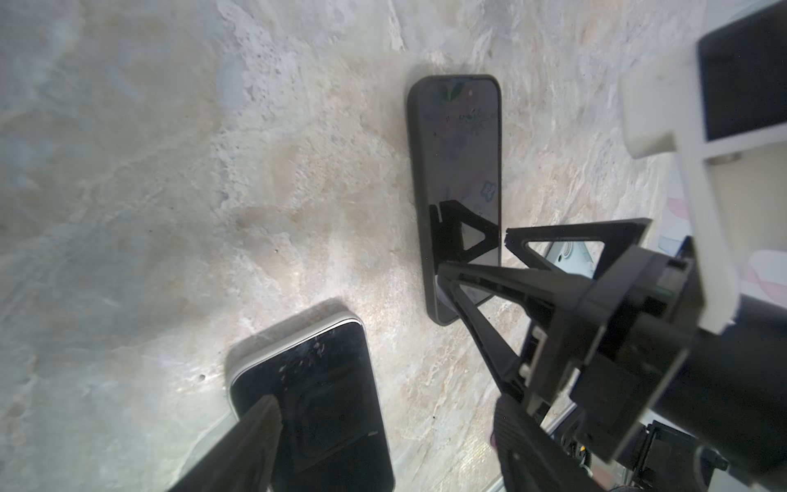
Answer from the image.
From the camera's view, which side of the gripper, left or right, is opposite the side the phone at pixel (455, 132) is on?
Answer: left
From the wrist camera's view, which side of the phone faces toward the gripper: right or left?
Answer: left
